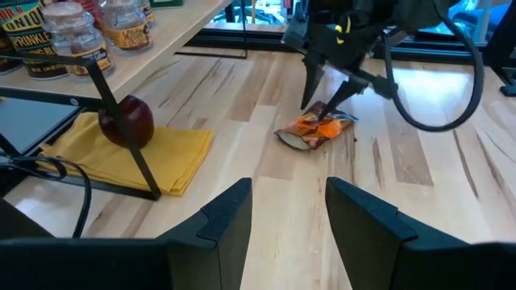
Q1. Along the gripper's forward direction, how far do the fingertips have left to the small dark red apple?
1: 25 centimeters
2: 43 centimeters
A1. 1

Q2. In order to align with the yellow cloth at (x=174, y=152), should the arm translate left or right?
1: left
2: right
A2. 1

Q3. Is the tool tip left of the small dark red apple?
1: Yes
2: No
A3. 2

Q4. In the gripper's frame of reference, is the jar at (x=124, y=16) up or down from the jaws' axis, and how much?
1: up by 9 centimeters
2: down by 9 centimeters
A4. 1

Q5. gripper to the packet at (x=309, y=131): go left or go right?
1: right
2: left
A5. 1

Q6. How far should the hand move laterally to line up with the jar at (x=124, y=16)?
1: right by 15 centimeters
2: left by 15 centimeters
A6. 2

